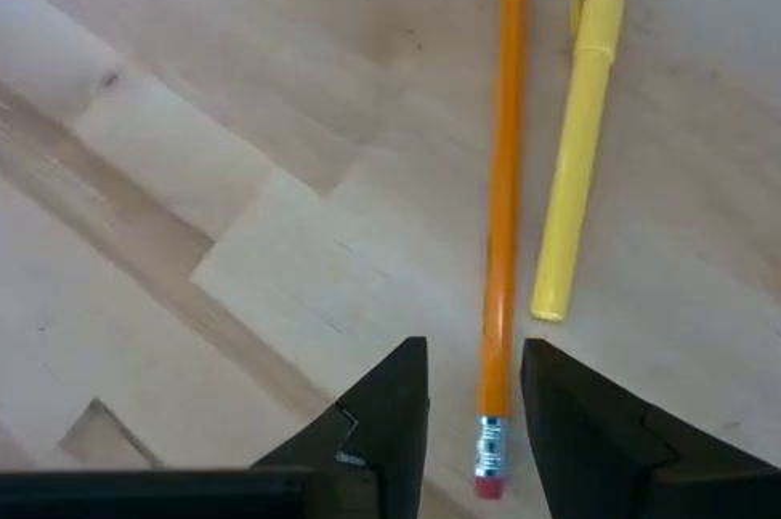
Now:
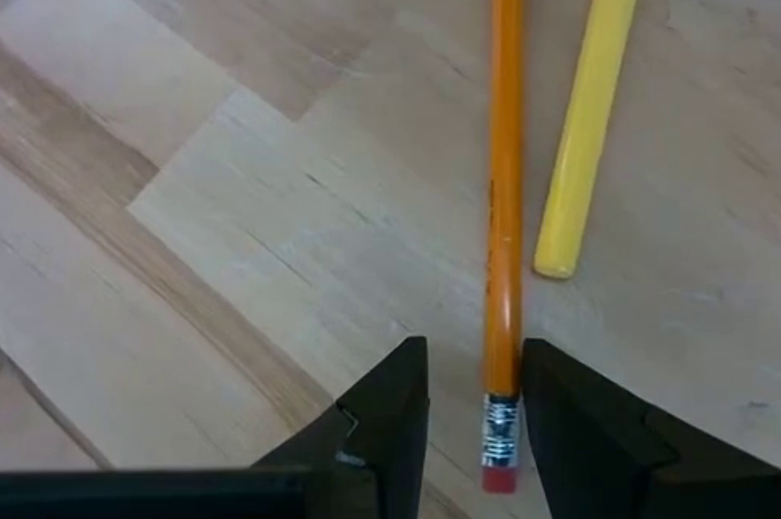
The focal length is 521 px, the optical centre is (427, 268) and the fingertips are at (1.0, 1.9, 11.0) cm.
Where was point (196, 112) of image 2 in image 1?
[243, 192]
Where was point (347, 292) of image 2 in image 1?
[373, 339]
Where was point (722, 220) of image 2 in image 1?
[694, 262]
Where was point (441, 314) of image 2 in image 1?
[452, 354]
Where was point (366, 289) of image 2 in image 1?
[389, 335]
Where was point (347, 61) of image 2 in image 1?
[366, 140]
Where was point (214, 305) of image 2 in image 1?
[266, 355]
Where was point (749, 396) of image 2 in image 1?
[723, 416]
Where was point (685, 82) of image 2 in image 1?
[658, 141]
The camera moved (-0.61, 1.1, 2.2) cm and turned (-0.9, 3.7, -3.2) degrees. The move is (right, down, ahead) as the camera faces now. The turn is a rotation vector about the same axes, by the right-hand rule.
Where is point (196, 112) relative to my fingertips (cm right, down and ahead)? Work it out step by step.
Match in image 1: (243, 192)
Lens distortion: small
Without the rotation = (243, 192) rotated by (0.9, -3.7, 3.2) degrees = (209, 170)
Disparity in y = 170 - 112 = 58 px
Pixels from centre = 170 - 268 = -98 px
Depth = (focal length × move down - pixels from centre × move ahead) / disparity = (521 × 1.1 - (-98) × 2.2) / 58 = (573.1 - (-215.6)) / 58 = 788.7 / 58 = 13.6 cm
Right of the camera = (x - centre x) × depth / focal length = (196 - 427) × 13.6 / 521 = -6.0 cm
Down from the camera = (y - centre y) × depth / focal length = (112 - 268) × 13.6 / 521 = -4.1 cm
Offset = (right, down, depth) - fingertips = (-6.0, -4.1, 13.6) - (1.0, 1.9, 11.0) = (-7.0, -6.0, 2.6) cm
Between the fingers? no
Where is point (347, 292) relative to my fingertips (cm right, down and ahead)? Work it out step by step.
Match in image 1: (373, 339)
Lens distortion: small
Without the rotation = (373, 339) rotated by (0.9, -3.7, 3.2) degrees = (335, 327)
Disparity in y = 327 - 292 = 35 px
Pixels from centre = 327 - 268 = 59 px
Depth = (focal length × move down - pixels from centre × move ahead) / disparity = (521 × 1.1 - 59 × 2.2) / 35 = (573.1 - 129.8) / 35 = 443.3 / 35 = 12.7 cm
Right of the camera = (x - centre x) × depth / focal length = (347 - 427) × 12.7 / 521 = -2.0 cm
Down from the camera = (y - centre y) × depth / focal length = (292 - 268) × 12.7 / 521 = 0.6 cm
Offset = (right, down, depth) - fingertips = (-2.0, 0.6, 12.7) - (1.0, 1.9, 11.0) = (-3.0, -1.3, 1.7) cm
Between the fingers? no
